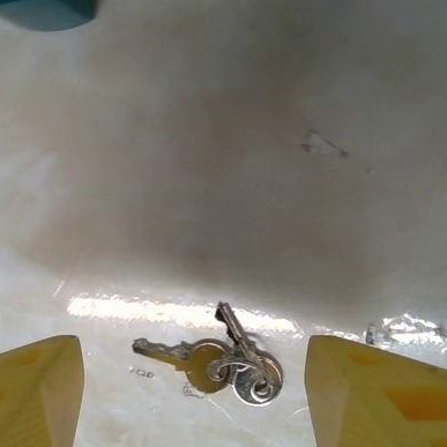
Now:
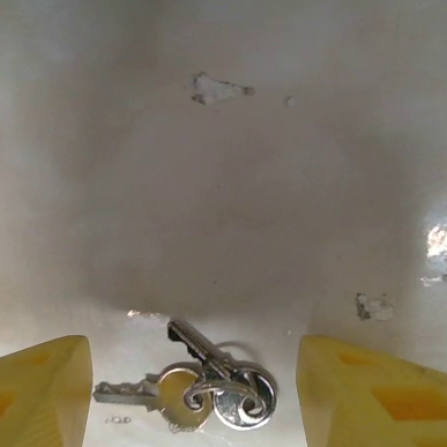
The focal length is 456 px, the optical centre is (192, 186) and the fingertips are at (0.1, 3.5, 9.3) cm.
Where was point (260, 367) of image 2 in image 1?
[274, 359]
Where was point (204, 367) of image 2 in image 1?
[235, 347]
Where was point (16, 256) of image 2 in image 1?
[113, 218]
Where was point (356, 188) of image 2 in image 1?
[396, 246]
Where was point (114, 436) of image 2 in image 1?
[133, 385]
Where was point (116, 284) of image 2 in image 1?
[186, 263]
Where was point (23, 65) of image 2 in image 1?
[182, 78]
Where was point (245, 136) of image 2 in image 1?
[330, 185]
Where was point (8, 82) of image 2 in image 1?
[164, 86]
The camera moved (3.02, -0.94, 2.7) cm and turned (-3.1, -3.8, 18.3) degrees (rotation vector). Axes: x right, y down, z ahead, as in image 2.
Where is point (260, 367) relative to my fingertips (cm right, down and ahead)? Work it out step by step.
Same point in image 1: (274, 359)
Lens distortion: small
Corrected for the turn = (274, 359) rotated by (3.1, 3.8, -18.3) degrees = (350, 296)
Shift in x = 350 - 260 = 90 px
Pixels from centre = 350 - 192 = 158 px
Depth = (focal length · move right - pixels from centre · move ahead) / shift = (456 · 3.02 - 158 · 2.7) / 90 = (1377.12 - 426.6) / 90 = 950.52 / 90 = 10.6 cm
Right of the camera = (x - centre x) · depth / focal length = (260 - 192) · 10.6 / 456 = 1.6 cm
Down from the camera = (y - centre y) · depth / focal length = (367 - 186) · 10.6 / 456 = 4.2 cm
Offset = (right, down, depth) - fingertips = (1.6, 4.2, 10.6) - (0.1, 3.5, 9.3) = (1.5, 0.7, 1.3) cm
Is that point where the fingertips would close? maybe
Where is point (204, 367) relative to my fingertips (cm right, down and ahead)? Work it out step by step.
Same point in image 1: (235, 347)
Lens distortion: small
Corrected for the turn = (235, 347) rotated by (3.1, 3.8, -18.3) degrees = (309, 296)
Shift in x = 309 - 204 = 105 px
Pixels from centre = 309 - 192 = 117 px
Depth = (focal length · move right - pixels from centre · move ahead) / shift = (456 · 3.02 - 117 · 2.7) / 105 = (1377.12 - 315.9) / 105 = 1061.22 / 105 = 10.1 cm
Right of the camera = (x - centre x) · depth / focal length = (204 - 192) · 10.1 / 456 = 0.3 cm
Down from the camera = (y - centre y) · depth / focal length = (367 - 186) · 10.1 / 456 = 4.0 cm
Offset = (right, down, depth) - fingertips = (0.3, 4.0, 10.1) - (0.1, 3.5, 9.3) = (0.2, 0.5, 0.8) cm
Is that point where the fingertips would close? yes
